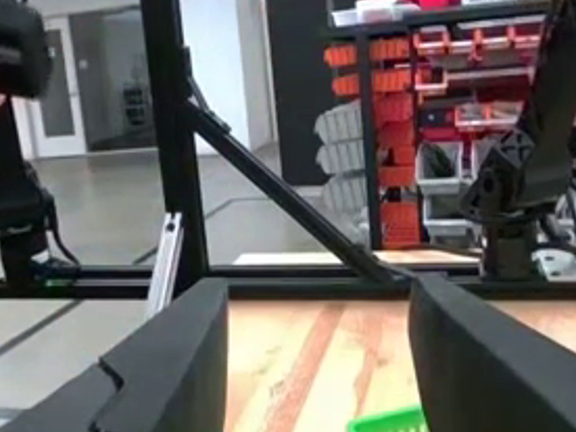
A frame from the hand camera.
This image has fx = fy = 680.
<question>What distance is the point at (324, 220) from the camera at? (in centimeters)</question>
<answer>~77.2 centimetres</answer>
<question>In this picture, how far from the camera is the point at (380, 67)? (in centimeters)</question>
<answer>~268.2 centimetres</answer>
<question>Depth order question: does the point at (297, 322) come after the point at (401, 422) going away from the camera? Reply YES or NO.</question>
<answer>YES</answer>
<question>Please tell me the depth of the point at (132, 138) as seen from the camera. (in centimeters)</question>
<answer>~510.5 centimetres</answer>
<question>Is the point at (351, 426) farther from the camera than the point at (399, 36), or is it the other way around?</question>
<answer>the point at (399, 36)</answer>
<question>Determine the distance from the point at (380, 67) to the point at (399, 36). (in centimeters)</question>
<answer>~16.3 centimetres</answer>
